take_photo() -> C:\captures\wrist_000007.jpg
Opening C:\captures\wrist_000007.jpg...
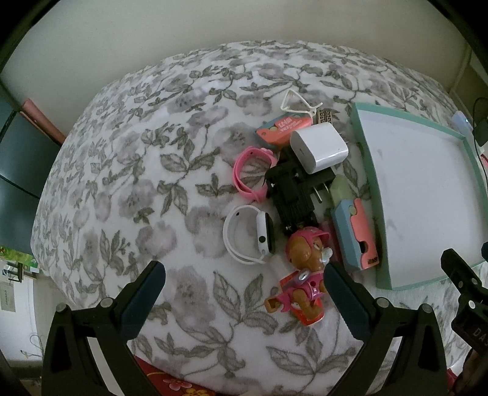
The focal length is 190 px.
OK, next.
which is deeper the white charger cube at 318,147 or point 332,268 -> white charger cube at 318,147
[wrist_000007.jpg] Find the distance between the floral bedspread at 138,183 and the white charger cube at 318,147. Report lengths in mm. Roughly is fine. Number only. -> 245
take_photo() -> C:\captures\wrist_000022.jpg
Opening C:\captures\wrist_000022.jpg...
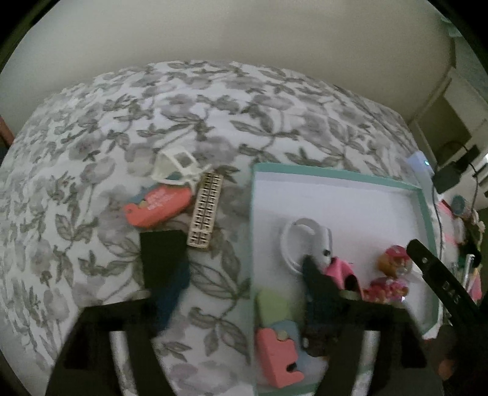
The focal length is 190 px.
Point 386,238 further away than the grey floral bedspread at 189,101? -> No
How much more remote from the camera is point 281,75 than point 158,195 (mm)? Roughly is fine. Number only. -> 143
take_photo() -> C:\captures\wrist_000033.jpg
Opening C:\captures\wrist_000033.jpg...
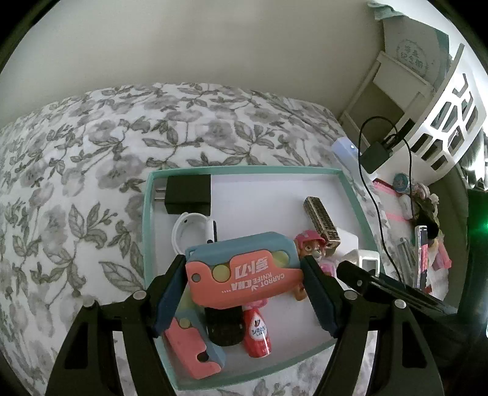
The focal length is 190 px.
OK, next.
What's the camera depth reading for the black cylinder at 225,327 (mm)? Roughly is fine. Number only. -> 141
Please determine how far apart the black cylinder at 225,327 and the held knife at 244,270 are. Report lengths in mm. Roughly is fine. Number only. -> 81
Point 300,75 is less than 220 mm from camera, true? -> No
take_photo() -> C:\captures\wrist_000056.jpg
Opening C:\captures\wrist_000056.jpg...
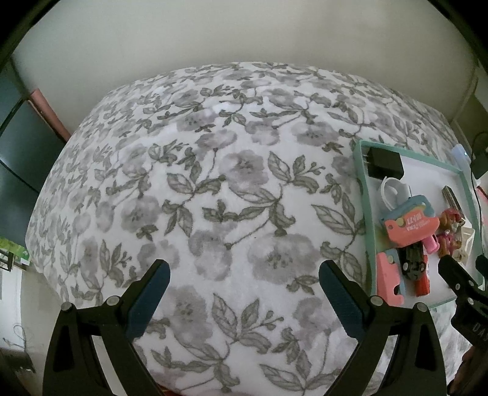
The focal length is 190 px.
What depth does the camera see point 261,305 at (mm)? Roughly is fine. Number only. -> 179
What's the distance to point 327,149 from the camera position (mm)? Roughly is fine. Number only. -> 249
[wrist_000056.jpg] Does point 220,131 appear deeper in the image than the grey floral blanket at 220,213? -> Yes
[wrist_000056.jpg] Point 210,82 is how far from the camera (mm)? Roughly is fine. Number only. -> 375
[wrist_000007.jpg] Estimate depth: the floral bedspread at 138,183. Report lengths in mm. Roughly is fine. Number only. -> 246
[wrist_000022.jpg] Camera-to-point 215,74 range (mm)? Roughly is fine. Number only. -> 296
